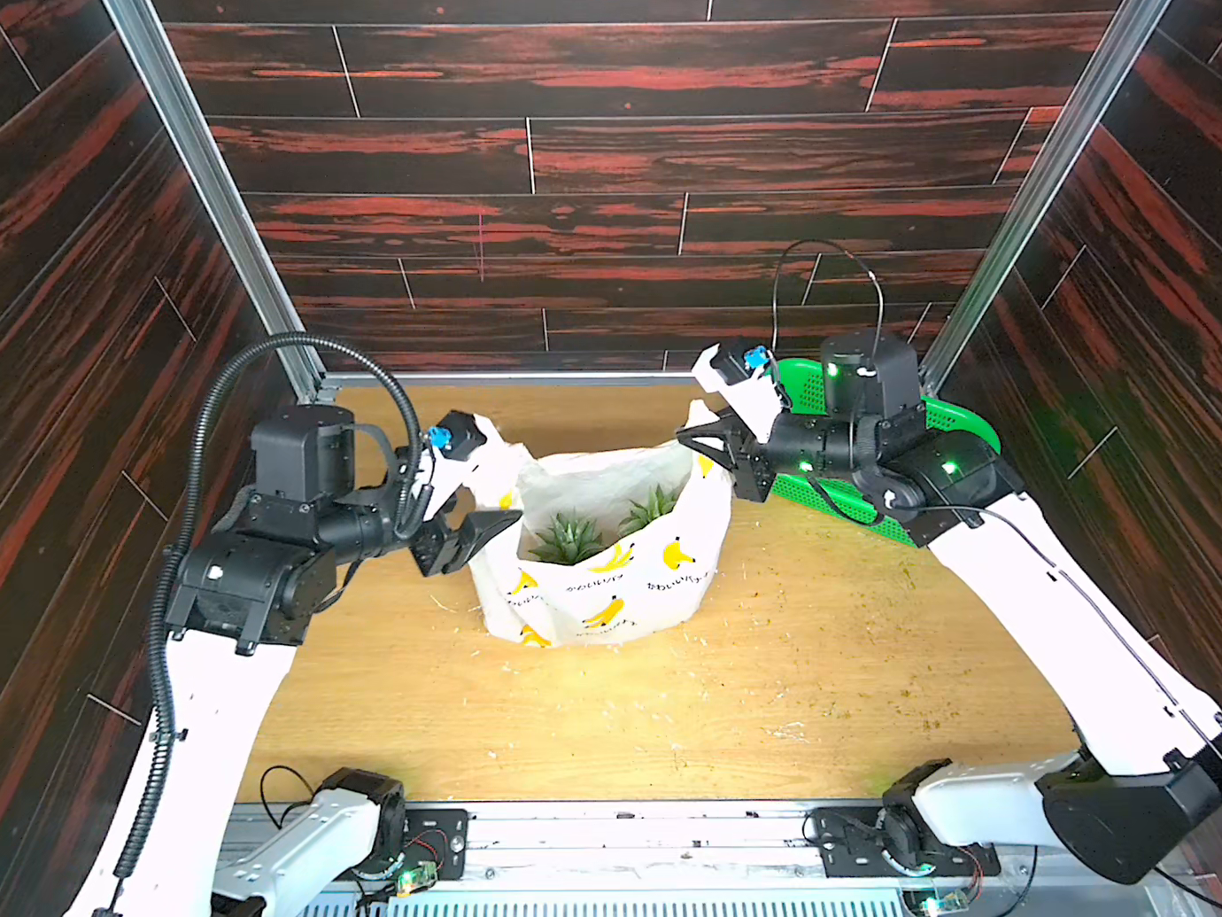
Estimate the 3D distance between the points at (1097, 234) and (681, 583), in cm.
71.8
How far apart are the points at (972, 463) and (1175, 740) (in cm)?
19.8
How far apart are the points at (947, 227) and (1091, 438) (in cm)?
37.7
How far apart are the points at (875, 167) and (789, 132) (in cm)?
14.3
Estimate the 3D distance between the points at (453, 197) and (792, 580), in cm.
76.2
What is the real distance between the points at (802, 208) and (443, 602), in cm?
79.7
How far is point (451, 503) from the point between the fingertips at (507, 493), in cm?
8.8
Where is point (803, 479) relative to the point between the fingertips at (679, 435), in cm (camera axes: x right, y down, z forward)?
11.0, 4.3, -5.4
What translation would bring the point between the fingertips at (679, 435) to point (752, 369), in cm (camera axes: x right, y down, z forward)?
4.5, -5.4, -11.7
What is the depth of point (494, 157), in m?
0.906
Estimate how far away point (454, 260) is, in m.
1.054
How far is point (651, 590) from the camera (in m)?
0.771
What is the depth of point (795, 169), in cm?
92.4
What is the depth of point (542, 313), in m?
1.145
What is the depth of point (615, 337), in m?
1.185
